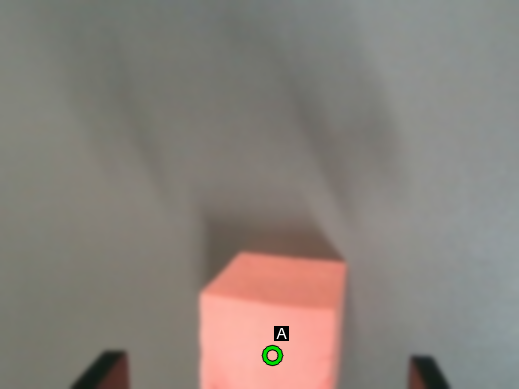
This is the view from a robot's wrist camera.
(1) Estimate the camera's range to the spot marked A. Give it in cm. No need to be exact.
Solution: I'd say 20 cm.
